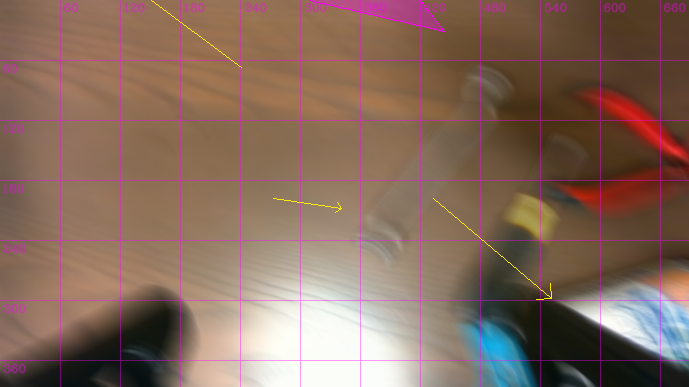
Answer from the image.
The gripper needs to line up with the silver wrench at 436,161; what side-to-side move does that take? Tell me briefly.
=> Approximately 2.8 in right.
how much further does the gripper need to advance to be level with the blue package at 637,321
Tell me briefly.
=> Approximately 3.5 in.
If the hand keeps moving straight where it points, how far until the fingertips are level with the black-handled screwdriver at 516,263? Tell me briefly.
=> Around 5.0 in forward.
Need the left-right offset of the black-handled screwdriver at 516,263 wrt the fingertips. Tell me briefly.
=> Just about 4.7 in right.
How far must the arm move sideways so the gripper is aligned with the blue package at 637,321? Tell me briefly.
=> Just about 7.1 in right.
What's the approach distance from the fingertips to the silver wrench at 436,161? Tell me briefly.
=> 7.2 in or so.
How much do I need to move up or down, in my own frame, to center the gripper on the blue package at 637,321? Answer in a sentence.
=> Go 3.5 in down.
